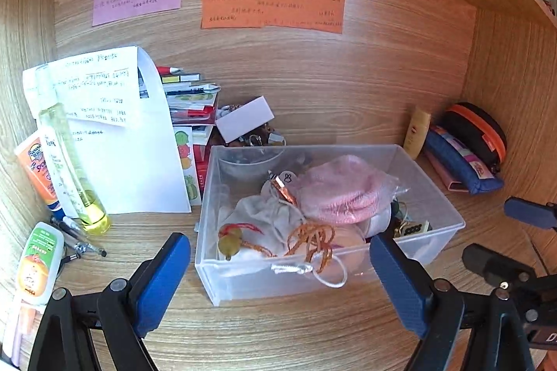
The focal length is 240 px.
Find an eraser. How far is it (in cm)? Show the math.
Position in the image: (248, 117)
Edges: (220, 132), (268, 106)
Span in pixels = √((268 − 220)² + (132 − 106)²) = 55 px
Real span ≈ 7.0 cm
Distance from the camera = focal length × real span ÷ span in pixels = 240 × 7.0 ÷ 55 = 30.5 cm
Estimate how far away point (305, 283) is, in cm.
19.7
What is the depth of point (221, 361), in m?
0.150
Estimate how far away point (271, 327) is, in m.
0.182
